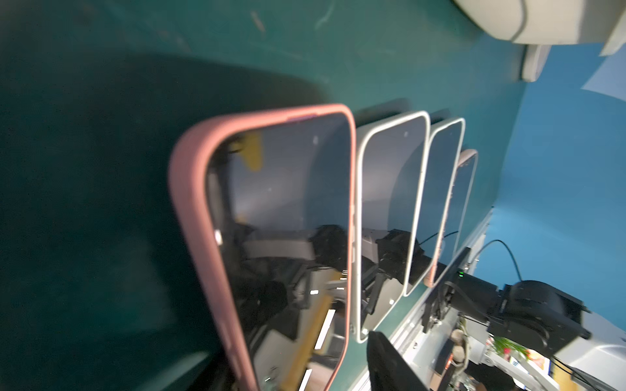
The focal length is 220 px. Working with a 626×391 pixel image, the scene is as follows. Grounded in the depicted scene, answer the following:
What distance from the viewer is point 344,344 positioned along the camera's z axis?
13.3cm

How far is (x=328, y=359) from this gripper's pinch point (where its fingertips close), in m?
0.037

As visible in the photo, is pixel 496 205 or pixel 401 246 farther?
pixel 496 205

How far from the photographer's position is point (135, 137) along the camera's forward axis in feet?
0.170

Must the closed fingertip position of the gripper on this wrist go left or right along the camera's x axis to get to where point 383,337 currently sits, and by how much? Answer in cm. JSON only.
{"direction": "right", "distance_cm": 2.9}

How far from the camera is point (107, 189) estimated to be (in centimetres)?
5.1

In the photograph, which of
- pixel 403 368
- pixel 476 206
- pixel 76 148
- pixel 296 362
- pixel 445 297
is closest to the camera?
pixel 76 148

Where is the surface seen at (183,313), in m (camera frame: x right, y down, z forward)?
(-0.041, 0.031, 0.072)

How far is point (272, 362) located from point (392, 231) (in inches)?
4.10

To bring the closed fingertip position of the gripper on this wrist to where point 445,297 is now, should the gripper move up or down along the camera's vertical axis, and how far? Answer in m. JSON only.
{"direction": "down", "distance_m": 0.082}

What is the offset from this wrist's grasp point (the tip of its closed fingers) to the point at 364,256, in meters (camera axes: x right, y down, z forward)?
(0.032, -0.026, 0.033)

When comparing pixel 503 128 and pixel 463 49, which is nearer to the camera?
pixel 463 49

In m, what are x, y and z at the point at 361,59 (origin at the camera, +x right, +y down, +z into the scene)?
(0.022, -0.061, 0.093)

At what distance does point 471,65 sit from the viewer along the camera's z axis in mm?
185

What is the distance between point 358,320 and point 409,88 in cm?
14.0

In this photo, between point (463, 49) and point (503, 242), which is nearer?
point (463, 49)

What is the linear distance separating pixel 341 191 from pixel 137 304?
74 mm

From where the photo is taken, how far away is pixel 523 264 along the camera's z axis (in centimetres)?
55.6

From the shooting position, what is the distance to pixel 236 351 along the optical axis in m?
0.068

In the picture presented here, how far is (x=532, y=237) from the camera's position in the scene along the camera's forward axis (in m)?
0.524

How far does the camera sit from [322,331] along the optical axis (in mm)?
107

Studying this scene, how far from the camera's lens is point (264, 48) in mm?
65

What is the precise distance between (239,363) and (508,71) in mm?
416

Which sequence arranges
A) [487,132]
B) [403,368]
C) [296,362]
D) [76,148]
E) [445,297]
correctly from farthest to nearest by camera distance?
1. [445,297]
2. [487,132]
3. [296,362]
4. [403,368]
5. [76,148]

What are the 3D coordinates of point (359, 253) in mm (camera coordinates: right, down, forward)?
(28, 22, 122)

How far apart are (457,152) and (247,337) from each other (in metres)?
0.211

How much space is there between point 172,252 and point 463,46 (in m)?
0.220
